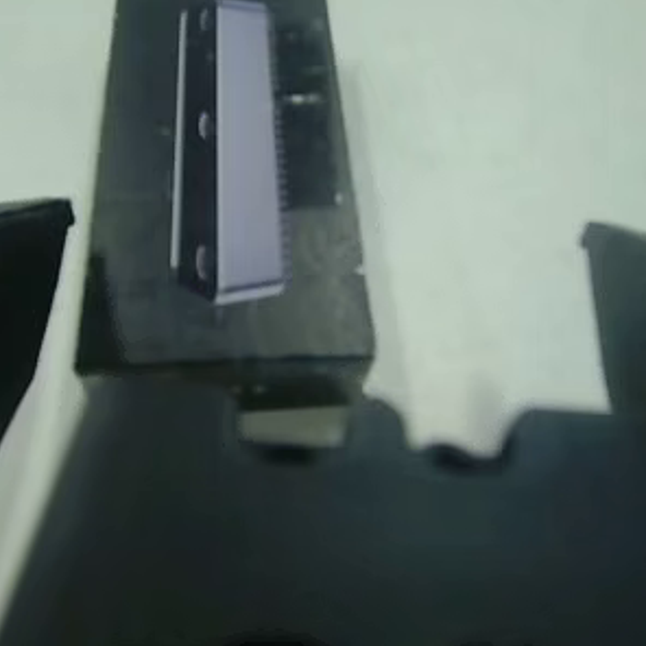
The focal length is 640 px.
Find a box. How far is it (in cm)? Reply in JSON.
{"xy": [223, 273], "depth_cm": 11.7}
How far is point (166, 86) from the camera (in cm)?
14.1
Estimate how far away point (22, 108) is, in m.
0.17
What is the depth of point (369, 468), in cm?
5.3
